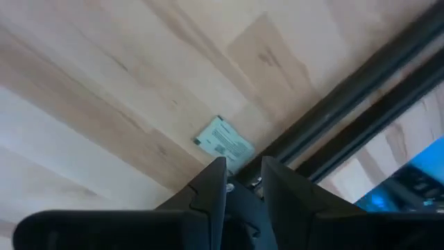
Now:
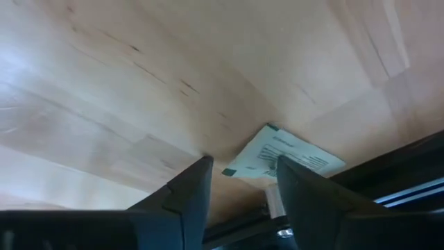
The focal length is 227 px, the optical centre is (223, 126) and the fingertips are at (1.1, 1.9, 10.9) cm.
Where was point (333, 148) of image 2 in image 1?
[246, 136]
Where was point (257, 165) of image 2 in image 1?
[212, 140]
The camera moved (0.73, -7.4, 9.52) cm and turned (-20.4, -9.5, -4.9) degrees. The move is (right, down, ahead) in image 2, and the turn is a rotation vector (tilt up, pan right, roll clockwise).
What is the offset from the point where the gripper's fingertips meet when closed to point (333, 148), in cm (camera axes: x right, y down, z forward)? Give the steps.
In image 1: (246, 136)
Lens distortion: small
With the camera's turn undone = (246, 136) rotated by (20.4, 9.5, 4.9) degrees = (290, 56)
Disparity in y = 56 - 148 = -92 px
Pixels from centre = 56 - 126 = -70 px
Depth = (focal length × move down - pixels from centre × move ahead) / disparity = (227 × (-7.4) - (-70) × 9.52) / (-92) = (-1679.8 - (-666.4)) / (-92) = -1013.4 / (-92) = 11.0 cm
Right of the camera = (x - centre x) × depth / focal length = (333 - 223) × 11.0 / 227 = 5.3 cm
Down from the camera = (y - centre y) × depth / focal length = (148 - 126) × 11.0 / 227 = 1.1 cm
Offset = (right, down, depth) - fingertips = (5.3, 1.1, 11.0) - (1.1, 1.9, 10.9) = (4.2, -0.8, 0.1) cm
Is that point where the fingertips would close? maybe
